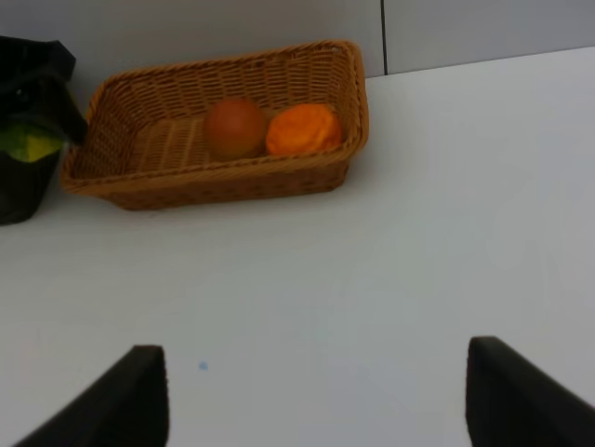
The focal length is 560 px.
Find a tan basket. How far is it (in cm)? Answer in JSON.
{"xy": [143, 158], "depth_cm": 62.0}
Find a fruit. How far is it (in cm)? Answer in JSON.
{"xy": [309, 128], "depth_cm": 51.5}
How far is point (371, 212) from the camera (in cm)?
51.8
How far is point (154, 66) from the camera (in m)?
0.62
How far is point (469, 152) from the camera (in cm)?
55.3
